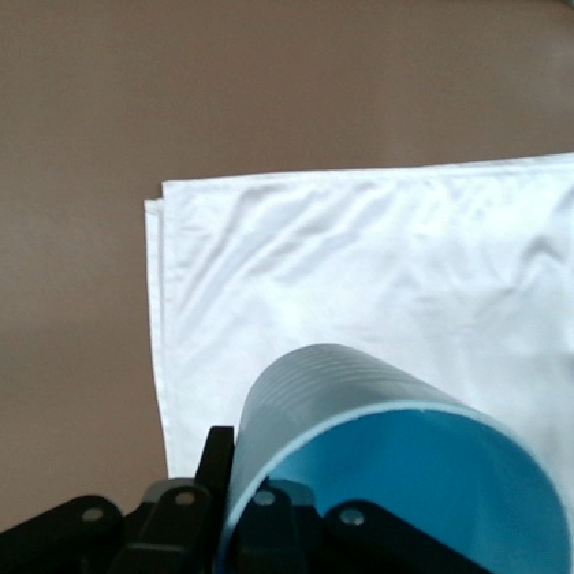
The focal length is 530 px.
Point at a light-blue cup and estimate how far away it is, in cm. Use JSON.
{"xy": [507, 518], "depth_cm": 14.9}
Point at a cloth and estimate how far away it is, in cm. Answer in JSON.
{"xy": [535, 286], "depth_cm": 49.9}
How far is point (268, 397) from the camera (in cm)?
15.6
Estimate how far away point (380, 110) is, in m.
0.484
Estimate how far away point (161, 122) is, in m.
0.471
